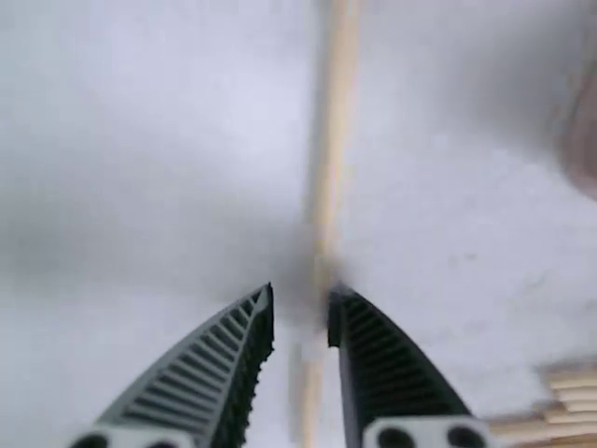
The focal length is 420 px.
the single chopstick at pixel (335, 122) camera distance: 11 centimetres
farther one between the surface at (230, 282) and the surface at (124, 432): the surface at (230, 282)
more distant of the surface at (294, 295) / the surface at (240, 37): the surface at (294, 295)
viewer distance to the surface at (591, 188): 11 centimetres
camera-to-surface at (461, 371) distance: 14 centimetres
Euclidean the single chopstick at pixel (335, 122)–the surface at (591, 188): 7 centimetres
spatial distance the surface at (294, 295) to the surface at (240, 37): 7 centimetres
